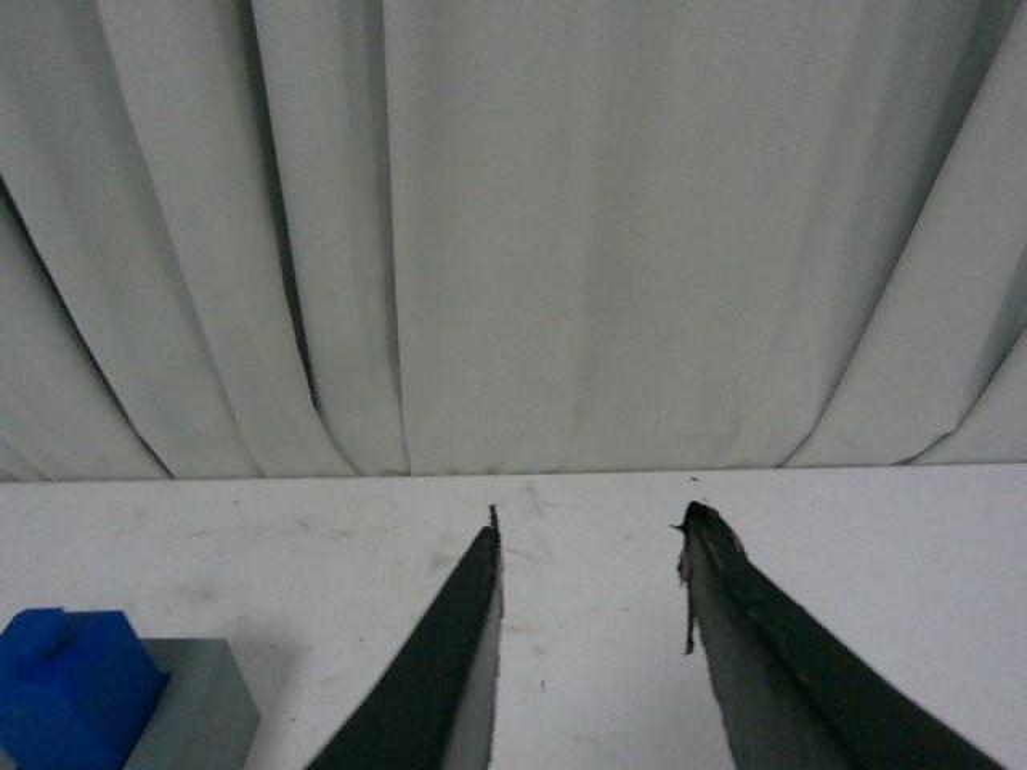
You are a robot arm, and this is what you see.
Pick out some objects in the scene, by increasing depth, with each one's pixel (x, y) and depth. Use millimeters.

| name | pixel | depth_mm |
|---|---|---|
| blue block | [79, 690] | 263 |
| white curtain | [255, 238] | 395 |

